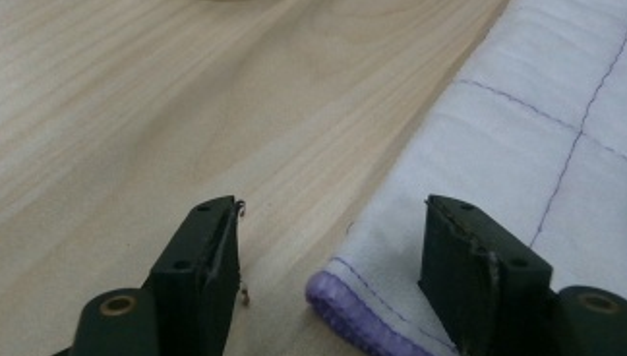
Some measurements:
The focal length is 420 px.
Input: Tell me the distance from the viewpoint to the spot at (167, 12).
A) 4 inches
B) 6 inches
C) 9 inches
Output: B) 6 inches
Input: What's the distance to the spot at (298, 258) from the camera position?
A) 3 inches
B) 7 inches
C) 5 inches
D) 10 inches
Output: C) 5 inches
Input: Distance of the spot at (175, 74) relative to the spot at (136, 231)?
A) 2 inches
B) 1 inch
Output: A) 2 inches
Input: What's the depth to the spot at (136, 231)?
A) 9 inches
B) 5 inches
C) 1 inch
D) 2 inches
Output: B) 5 inches
Input: Not the pixel distance, the real one: how far is the spot at (504, 29) from the spot at (167, 12)?
A) 5 inches
B) 3 inches
Output: A) 5 inches
